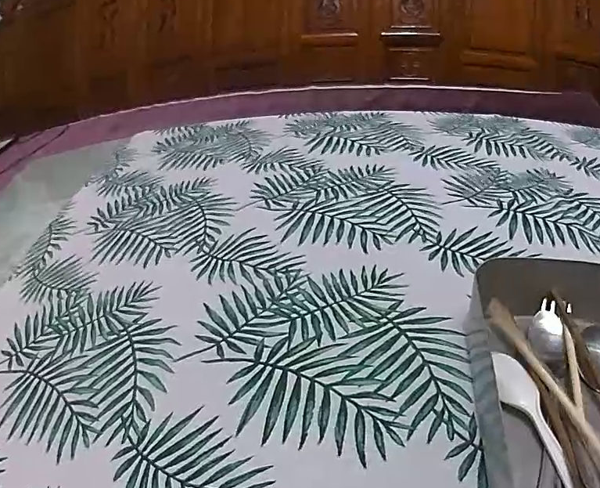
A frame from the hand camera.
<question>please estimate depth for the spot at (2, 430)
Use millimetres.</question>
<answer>Roughly 309 mm from the viewpoint.</answer>
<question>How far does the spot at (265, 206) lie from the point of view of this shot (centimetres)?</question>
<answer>About 50.8 cm from the camera.</answer>
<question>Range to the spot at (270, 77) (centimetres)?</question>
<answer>Looks like 136.3 cm.</answer>
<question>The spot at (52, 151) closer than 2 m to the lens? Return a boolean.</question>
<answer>True</answer>
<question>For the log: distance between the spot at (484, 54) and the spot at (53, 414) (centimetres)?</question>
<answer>Around 132.4 cm.</answer>
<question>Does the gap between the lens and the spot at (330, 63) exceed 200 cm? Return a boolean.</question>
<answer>False</answer>
